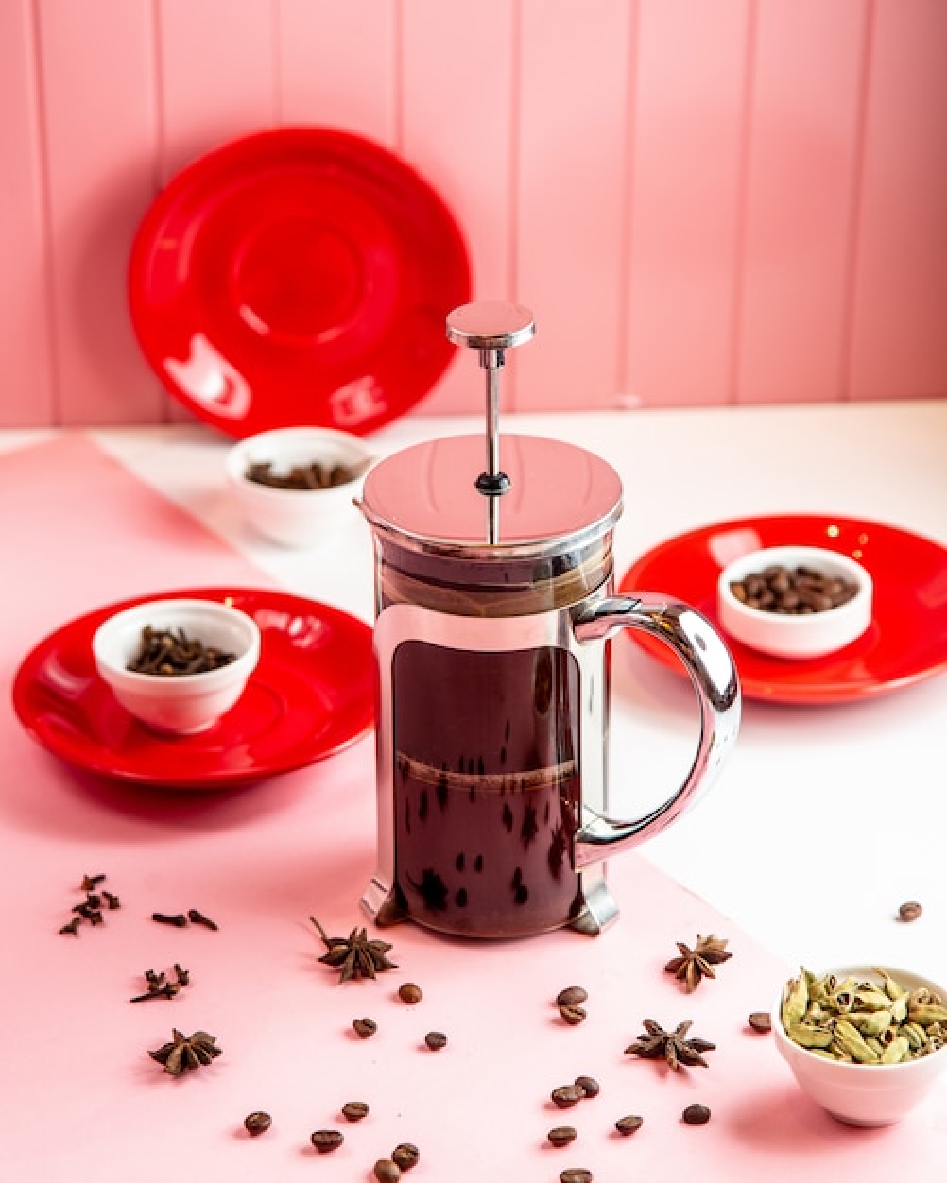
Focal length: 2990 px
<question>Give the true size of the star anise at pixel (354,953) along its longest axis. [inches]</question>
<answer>1.0</answer>
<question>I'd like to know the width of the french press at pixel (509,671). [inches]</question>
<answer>4.5</answer>
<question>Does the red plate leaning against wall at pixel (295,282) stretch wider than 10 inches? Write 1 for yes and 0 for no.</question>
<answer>0</answer>
